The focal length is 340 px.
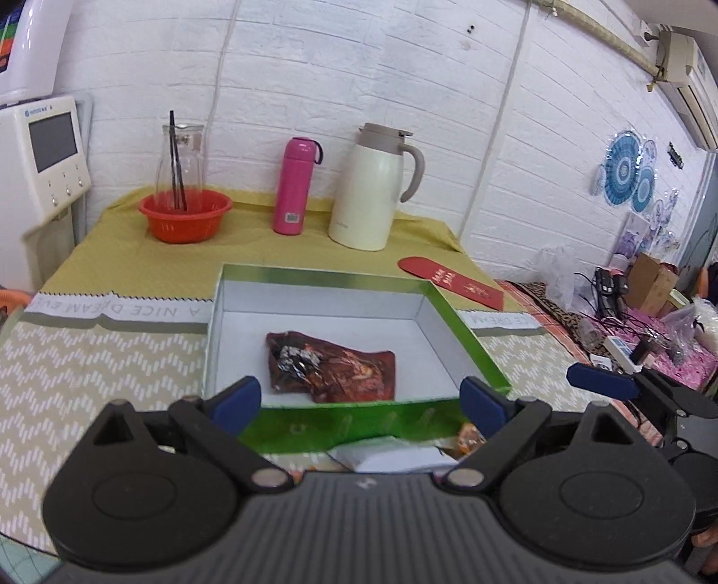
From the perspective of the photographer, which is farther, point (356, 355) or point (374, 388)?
point (356, 355)

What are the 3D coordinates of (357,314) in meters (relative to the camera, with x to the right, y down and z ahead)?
(-0.017, 0.021, 0.457)

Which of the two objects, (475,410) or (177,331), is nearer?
(475,410)

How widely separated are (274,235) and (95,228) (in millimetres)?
387

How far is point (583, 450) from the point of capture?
6.0 centimetres

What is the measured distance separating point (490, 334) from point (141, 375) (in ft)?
1.600

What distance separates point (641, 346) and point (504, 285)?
0.464 metres

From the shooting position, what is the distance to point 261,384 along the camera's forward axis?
31.4cm

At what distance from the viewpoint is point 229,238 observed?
0.581 meters

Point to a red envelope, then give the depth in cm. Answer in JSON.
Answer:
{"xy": [453, 280], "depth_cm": 65.8}

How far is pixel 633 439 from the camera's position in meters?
0.061

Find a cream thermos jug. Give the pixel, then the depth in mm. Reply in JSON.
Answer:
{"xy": [373, 188], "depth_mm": 632}

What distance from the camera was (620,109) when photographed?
0.793m

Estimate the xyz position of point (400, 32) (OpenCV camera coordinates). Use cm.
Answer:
(6.6, -57.8, 55.5)

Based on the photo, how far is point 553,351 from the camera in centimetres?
51.8

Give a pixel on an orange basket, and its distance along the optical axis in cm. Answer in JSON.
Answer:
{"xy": [186, 219], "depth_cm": 47.8}

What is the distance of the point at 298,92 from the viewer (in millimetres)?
580

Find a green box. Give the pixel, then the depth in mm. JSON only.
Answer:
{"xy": [467, 332], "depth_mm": 376}

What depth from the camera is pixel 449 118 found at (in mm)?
703

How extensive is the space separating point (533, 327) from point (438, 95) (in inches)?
21.77

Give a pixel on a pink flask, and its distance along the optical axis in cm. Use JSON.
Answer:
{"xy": [292, 186], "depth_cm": 61.9}

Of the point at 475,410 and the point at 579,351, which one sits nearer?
the point at 475,410

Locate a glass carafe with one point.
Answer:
(180, 166)
